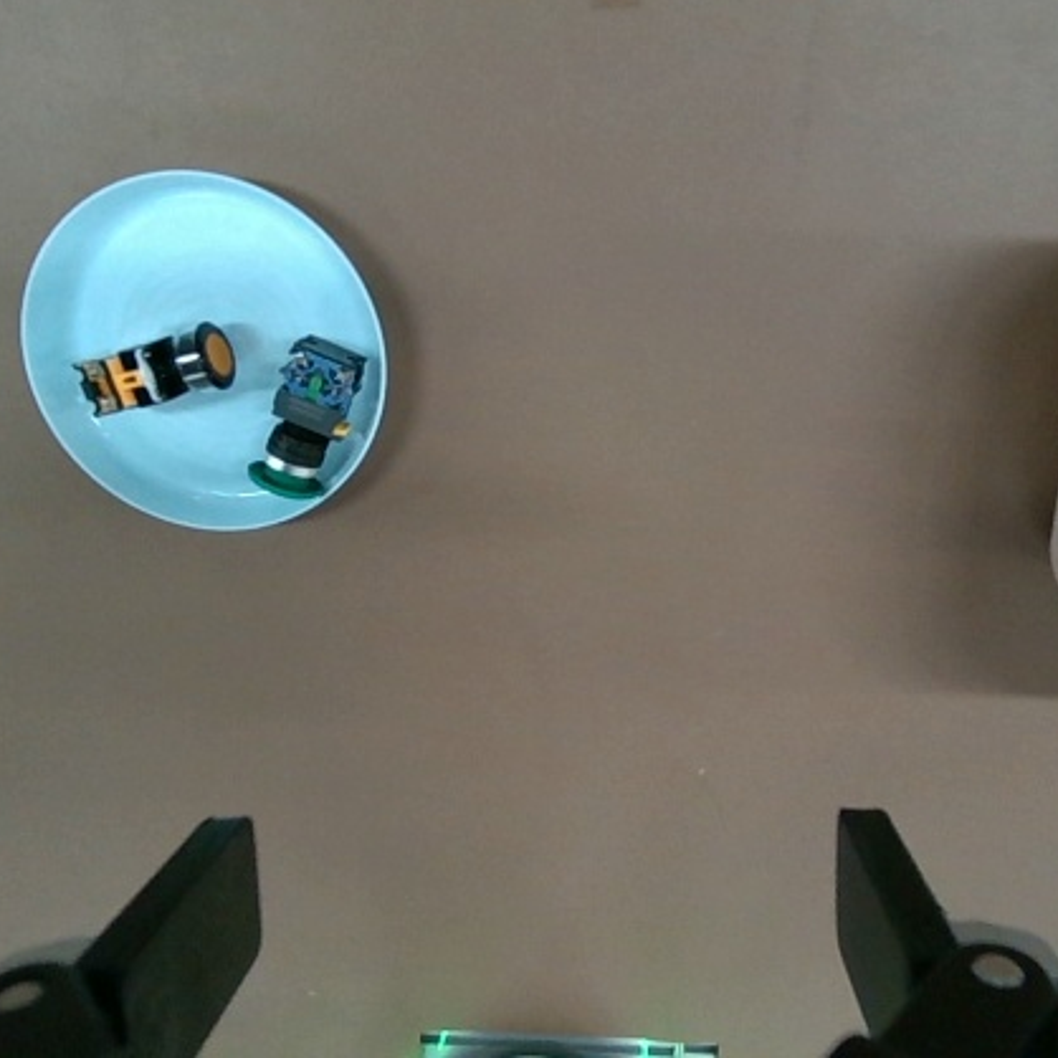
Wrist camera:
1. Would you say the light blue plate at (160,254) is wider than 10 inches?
No.
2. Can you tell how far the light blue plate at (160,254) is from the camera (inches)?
19.5 inches.
